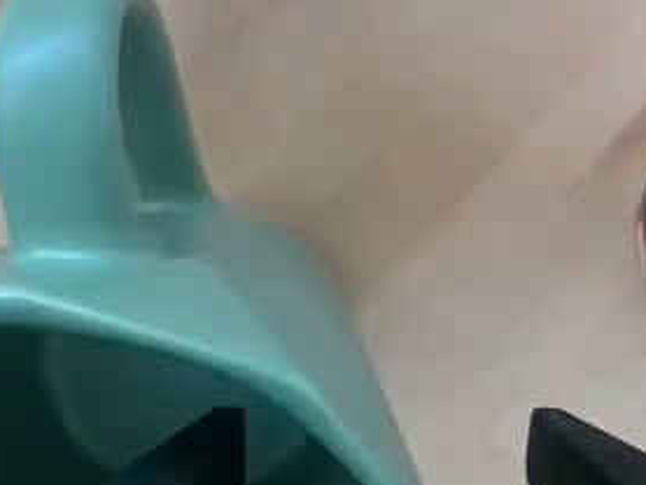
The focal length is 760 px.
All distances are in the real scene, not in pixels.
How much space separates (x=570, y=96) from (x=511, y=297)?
0.145 ft

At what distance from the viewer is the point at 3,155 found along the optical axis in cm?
7.9

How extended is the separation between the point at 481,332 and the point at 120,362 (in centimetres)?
8.2

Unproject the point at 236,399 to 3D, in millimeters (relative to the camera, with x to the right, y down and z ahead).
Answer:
(-19, 36, 168)

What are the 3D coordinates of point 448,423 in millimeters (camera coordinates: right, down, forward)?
(30, 43, 176)

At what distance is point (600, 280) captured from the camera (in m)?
0.168

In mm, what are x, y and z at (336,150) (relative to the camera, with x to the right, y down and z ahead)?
(3, -19, 161)

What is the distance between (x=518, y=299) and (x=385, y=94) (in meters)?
0.054

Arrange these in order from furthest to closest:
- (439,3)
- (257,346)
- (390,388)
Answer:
(390,388), (439,3), (257,346)

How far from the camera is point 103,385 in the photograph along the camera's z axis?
6.60 inches

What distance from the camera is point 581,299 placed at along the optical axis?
169mm

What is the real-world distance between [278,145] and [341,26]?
0.088 ft

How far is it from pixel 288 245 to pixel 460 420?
0.061 meters

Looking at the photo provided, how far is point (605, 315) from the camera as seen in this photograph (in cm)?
17.0

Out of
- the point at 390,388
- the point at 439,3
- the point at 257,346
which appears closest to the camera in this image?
the point at 257,346

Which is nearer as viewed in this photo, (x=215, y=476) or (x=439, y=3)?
(x=215, y=476)

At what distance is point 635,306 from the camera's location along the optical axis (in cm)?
16.9

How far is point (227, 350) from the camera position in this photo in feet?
0.227

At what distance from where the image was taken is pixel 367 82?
0.158m

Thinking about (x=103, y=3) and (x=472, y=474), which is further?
(x=472, y=474)

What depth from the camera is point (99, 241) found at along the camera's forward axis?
82 millimetres

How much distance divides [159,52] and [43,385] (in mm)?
90
